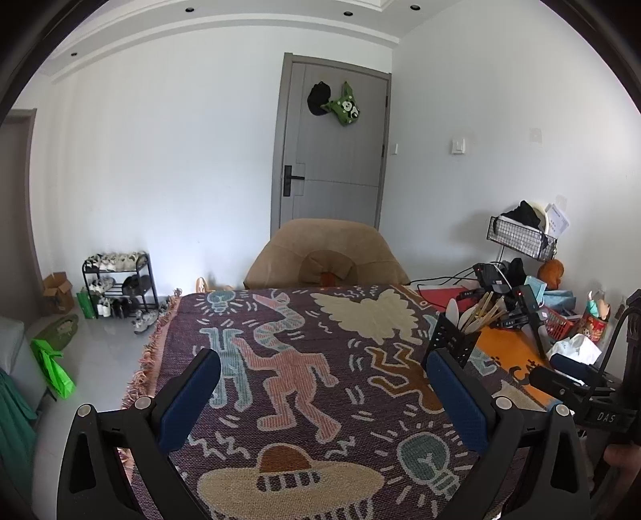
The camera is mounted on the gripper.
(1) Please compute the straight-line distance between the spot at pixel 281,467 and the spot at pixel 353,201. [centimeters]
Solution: Roughly 188 cm in a straight line.
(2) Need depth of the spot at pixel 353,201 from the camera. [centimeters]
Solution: Maybe 189 cm.
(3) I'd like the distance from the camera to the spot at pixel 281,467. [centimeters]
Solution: Close to 24 cm.
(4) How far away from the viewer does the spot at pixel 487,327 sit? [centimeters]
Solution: It's roughly 58 cm from the lens.
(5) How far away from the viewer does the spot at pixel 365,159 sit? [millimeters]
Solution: Roughly 1762 mm.
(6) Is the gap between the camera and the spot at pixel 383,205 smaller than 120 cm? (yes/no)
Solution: no
